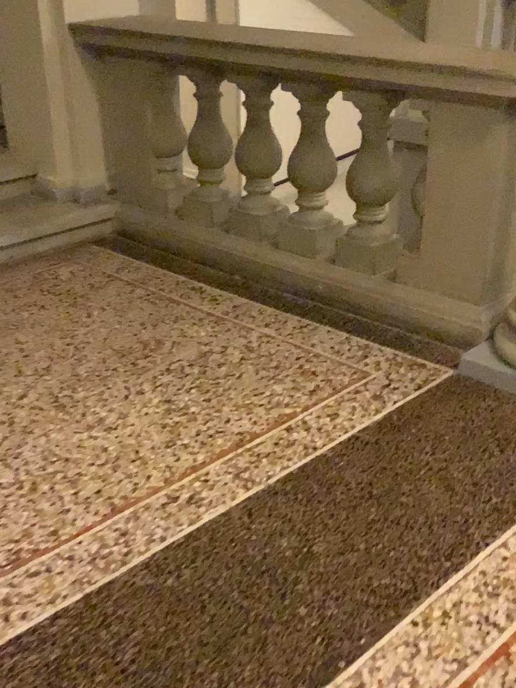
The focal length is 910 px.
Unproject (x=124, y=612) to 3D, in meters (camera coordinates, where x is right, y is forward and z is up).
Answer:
(-0.27, 1.84, -0.55)

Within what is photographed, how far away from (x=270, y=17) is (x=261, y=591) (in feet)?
7.42

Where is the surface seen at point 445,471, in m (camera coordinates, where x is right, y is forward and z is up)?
(0.48, 2.33, -0.33)

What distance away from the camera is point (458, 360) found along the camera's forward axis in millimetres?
2806

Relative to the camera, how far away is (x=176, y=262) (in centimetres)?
376

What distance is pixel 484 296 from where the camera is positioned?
9.22 feet

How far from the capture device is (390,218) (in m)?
3.09

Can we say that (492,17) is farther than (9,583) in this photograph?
Yes

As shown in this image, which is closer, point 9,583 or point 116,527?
point 9,583

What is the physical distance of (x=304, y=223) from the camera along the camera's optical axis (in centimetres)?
341

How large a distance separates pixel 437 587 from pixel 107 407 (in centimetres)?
114

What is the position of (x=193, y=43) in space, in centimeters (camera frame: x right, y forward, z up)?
(-23, 339, 109)

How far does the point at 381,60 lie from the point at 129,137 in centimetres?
135

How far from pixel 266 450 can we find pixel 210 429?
0.63 feet

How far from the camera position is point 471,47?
2.62 metres

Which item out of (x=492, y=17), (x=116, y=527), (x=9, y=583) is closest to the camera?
(x=9, y=583)

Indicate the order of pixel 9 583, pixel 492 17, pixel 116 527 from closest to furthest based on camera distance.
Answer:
pixel 9 583, pixel 116 527, pixel 492 17

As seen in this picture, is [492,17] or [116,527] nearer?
[116,527]

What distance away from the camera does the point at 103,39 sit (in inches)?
142

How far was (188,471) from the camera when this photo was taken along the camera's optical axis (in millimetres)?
2327

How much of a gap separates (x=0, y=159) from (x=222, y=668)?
3.03 meters

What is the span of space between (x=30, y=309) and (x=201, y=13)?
1.30 meters

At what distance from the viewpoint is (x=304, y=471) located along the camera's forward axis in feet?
7.62
